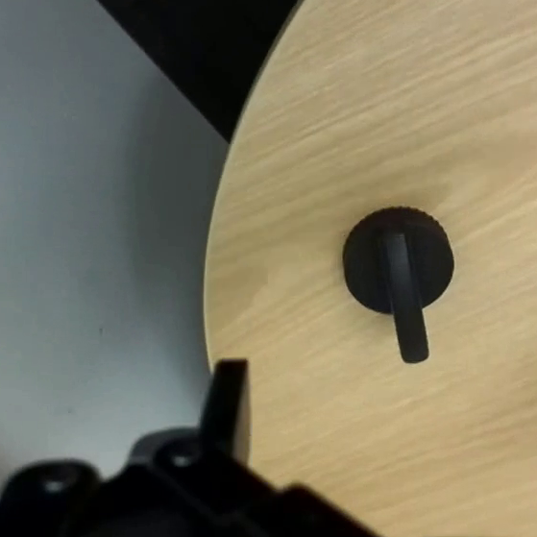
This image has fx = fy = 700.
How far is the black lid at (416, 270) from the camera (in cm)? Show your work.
Physical span ≈ 6.5 cm
Edges: (369, 308), (450, 244)
Span in pixels = sqrt((450 - 369)^2 + (308 - 244)^2) = 103 px
Distance from the camera = focal length * physical span / span in pixels = 700 * 6.5 / 103 = 44.2 cm
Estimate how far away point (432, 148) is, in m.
0.412
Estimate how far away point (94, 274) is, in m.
0.605
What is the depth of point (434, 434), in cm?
54.4
